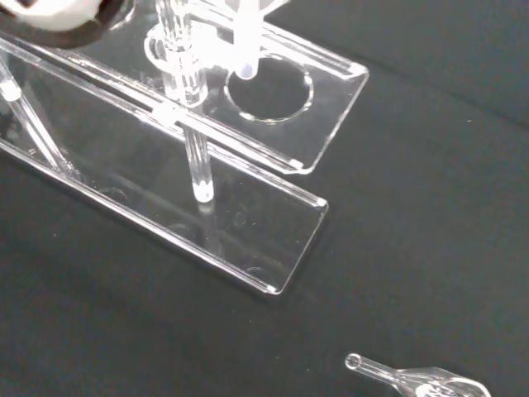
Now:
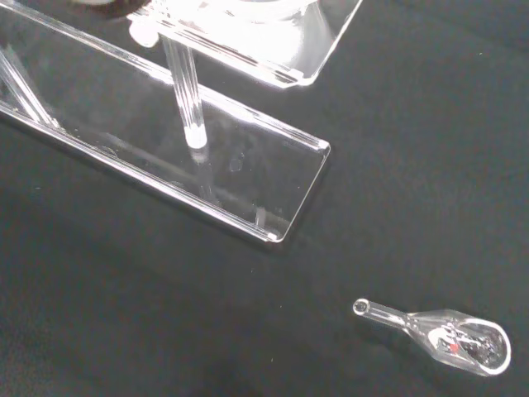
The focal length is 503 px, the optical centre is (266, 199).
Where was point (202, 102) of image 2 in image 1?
[211, 159]
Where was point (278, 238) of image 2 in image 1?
[277, 291]
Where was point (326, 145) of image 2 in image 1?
[324, 203]
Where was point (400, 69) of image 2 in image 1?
[396, 133]
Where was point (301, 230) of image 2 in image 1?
[298, 283]
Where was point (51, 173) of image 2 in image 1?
[67, 220]
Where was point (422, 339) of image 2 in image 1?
[410, 394]
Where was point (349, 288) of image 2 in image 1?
[342, 342]
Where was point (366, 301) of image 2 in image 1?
[358, 356]
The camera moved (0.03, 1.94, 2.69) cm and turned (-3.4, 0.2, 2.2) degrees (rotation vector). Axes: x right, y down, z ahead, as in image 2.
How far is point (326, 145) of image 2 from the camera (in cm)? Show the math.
Same point in image 1: (324, 203)
Lens distortion: small
Without the rotation = (324, 203) rotated by (3.4, -0.2, -2.2) degrees = (322, 171)
Disparity in y = 171 − 145 = 26 px
Pixels from centre = 171 − 199 = -28 px
Depth = (focal length × move down − pixels from centre × move ahead) / disparity = (503 × 1.94 − (-28) × 2.69) / 26 = (975.82 − (-75.32)) / 26 = 1051.14 / 26 = 40.4 cm
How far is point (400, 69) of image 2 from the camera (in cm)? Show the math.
Same point in image 1: (396, 133)
Lens distortion: small
Without the rotation = (396, 133) rotated by (3.4, -0.2, -2.2) degrees = (392, 97)
Disparity in y = 97 − 69 = 28 px
Pixels from centre = 97 − 199 = -102 px
Depth = (focal length × move down − pixels from centre × move ahead) / disparity = (503 × 1.94 − (-102) × 2.69) / 28 = (975.82 − (-274.38)) / 28 = 1250.2 / 28 = 44.6 cm
